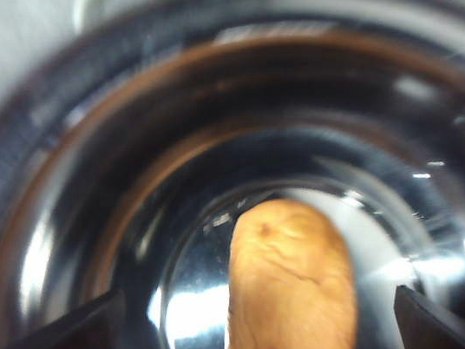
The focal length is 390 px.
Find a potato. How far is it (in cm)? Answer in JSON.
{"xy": [291, 327], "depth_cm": 13.5}
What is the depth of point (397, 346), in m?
0.20
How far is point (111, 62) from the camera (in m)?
0.14
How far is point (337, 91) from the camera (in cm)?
16.2
